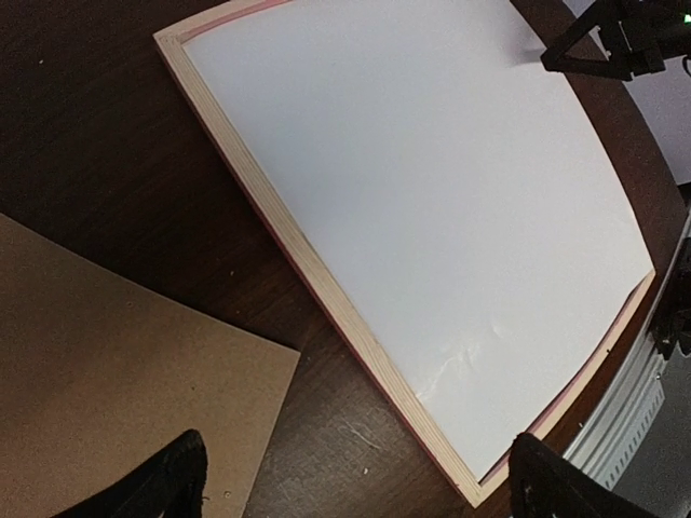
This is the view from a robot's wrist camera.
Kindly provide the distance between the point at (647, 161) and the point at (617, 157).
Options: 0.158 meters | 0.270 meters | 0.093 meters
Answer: 0.093 meters
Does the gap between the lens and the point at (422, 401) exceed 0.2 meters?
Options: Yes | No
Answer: Yes
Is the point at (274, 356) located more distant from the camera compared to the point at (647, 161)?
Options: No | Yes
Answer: No
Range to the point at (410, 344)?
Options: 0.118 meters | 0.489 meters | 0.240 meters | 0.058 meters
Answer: 0.240 meters
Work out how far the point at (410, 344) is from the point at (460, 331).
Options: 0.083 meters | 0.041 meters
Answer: 0.041 meters
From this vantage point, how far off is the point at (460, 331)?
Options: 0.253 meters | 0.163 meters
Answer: 0.253 meters
